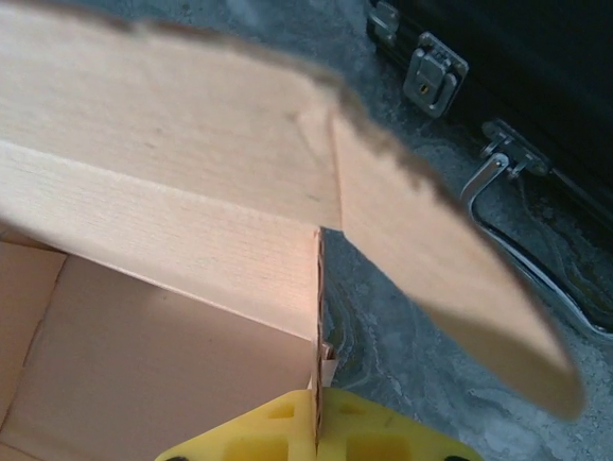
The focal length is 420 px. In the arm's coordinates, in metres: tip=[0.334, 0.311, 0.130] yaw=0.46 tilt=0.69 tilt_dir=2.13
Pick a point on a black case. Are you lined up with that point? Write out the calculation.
Black case: at (559, 69)
Going straight down, the gripper lands at: (334, 385)
Offset right in the image ≈ 0.092 m
Offset up in the image ≈ 0.115 m
Image right, in the arm's axes = (cos(yaw), sin(yaw)) = (cos(0.46), sin(0.46)) = (0.896, 0.444)
Image up, in the arm's axes = (-sin(yaw), cos(yaw)) = (-0.444, 0.896)
Move = offset right × image right + offset up × image up = 0.092 × (0.896, 0.444) + 0.115 × (-0.444, 0.896) = (0.031, 0.144) m
New position = tip + move = (0.334, 0.311) + (0.031, 0.144) = (0.365, 0.455) m
Distance to move = √(0.031² + 0.144²) = 0.147 m
Lined up (within 0.02 m)? 0.147 ≥ 0.02, so no
